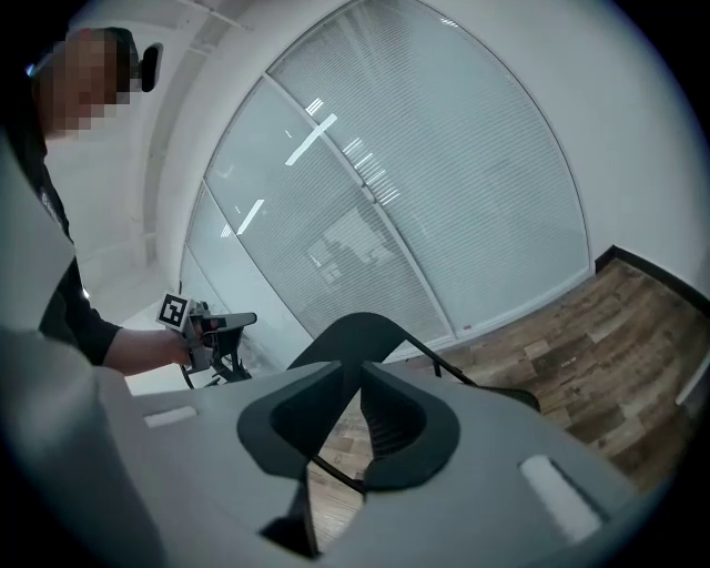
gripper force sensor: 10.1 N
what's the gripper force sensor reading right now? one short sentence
the gripper force sensor reads 10.1 N.
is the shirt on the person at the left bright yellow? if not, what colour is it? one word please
black
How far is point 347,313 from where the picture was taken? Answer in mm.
1274 mm
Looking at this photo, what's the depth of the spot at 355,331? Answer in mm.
502 mm
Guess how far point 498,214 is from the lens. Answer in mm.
673 mm
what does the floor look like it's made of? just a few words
wood or wood-look planks
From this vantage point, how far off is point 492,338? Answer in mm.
879 mm
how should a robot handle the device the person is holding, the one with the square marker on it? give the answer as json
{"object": "handheld device with square marker", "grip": "gentle but firm, on the body", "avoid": "covering or scratching the marker", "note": "wait until the person lets go"}
